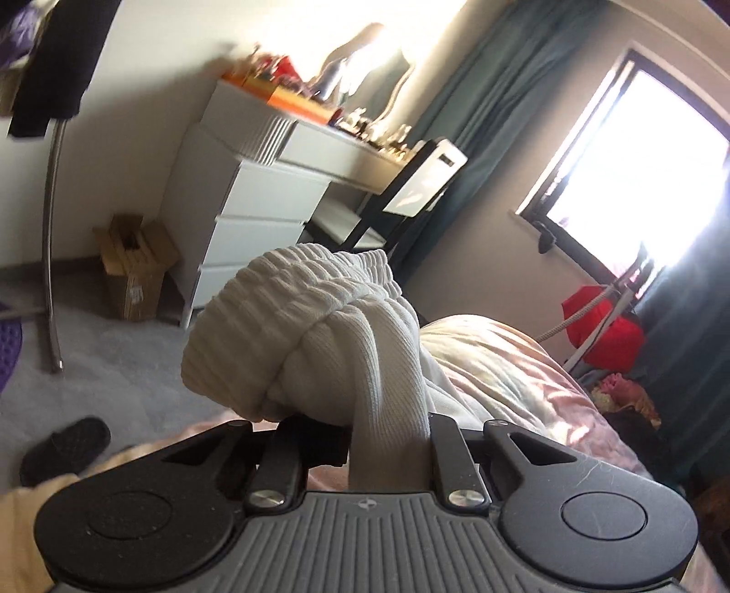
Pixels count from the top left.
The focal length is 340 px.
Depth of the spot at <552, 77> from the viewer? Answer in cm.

130.2 cm

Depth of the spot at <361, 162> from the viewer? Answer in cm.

108.3 cm

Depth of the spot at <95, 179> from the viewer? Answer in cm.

76.3 cm

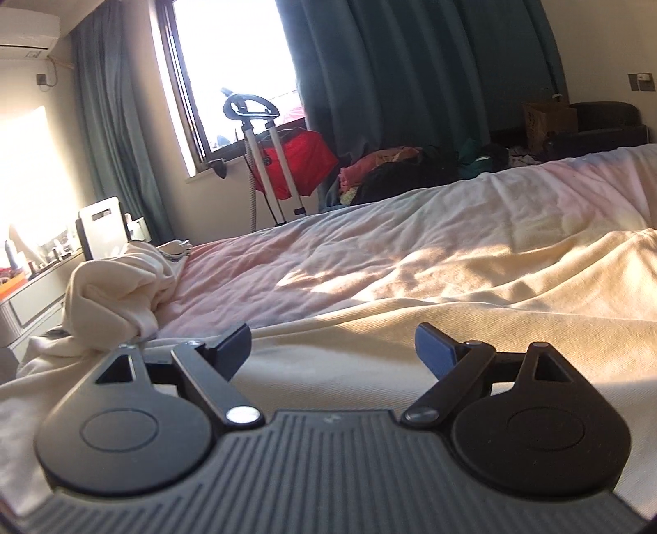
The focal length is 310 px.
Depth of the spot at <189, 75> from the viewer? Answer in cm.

158.5 cm

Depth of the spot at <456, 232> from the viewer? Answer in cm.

39.9 cm

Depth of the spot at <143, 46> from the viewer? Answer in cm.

137.7 cm

